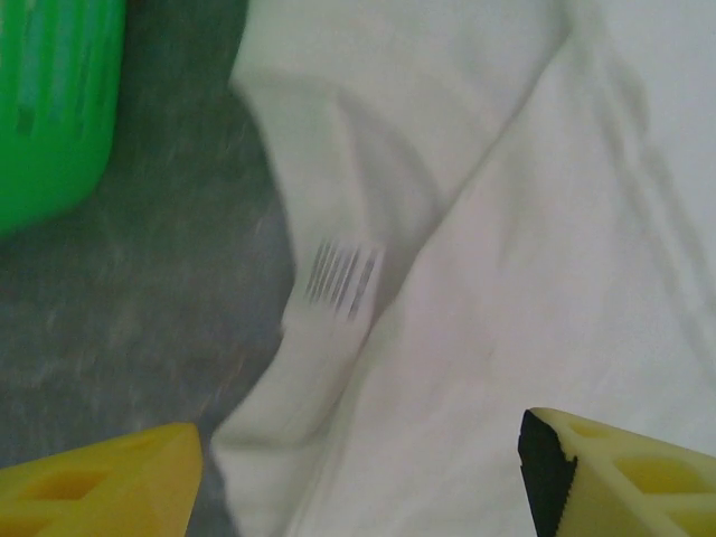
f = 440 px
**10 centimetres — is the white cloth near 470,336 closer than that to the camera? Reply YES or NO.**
NO

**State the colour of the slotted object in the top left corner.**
Bright green

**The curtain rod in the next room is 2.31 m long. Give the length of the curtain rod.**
2.31 m

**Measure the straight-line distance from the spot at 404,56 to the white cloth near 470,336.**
10.0 centimetres

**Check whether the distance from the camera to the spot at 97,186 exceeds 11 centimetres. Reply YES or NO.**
YES

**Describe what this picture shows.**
A blurry close-up shows a crumpled white cloth with a small patch of dark stripes on a dark grey surface, with part of a green slotted object at the top left and yellow gripper fingers at the bottom corners.

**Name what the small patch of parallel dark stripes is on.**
The white cloth

